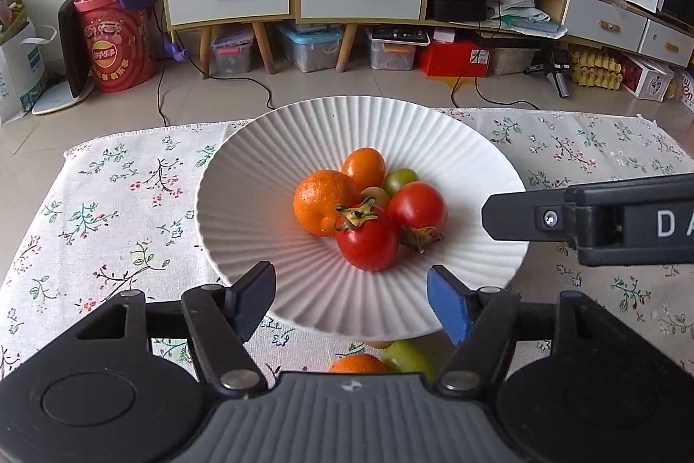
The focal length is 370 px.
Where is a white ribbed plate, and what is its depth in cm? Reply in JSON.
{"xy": [272, 163], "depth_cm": 26.1}
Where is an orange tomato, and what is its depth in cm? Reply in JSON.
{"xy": [364, 166], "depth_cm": 25.1}
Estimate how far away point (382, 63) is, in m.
1.16
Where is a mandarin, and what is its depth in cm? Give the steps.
Location: (323, 207)
Edge pixels: (302, 227), (344, 173)
Apparent size = sqrt((344 - 302)^2 + (227 - 173)^2) = 68 px
Actual size ≈ 4.1 cm
Depth = focal length * actual size / apparent size = 370 * 4.1 / 68 = 22.3 cm
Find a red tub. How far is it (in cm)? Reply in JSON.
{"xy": [114, 45], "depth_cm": 94.9}
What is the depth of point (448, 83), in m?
1.14
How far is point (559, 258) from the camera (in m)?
0.24
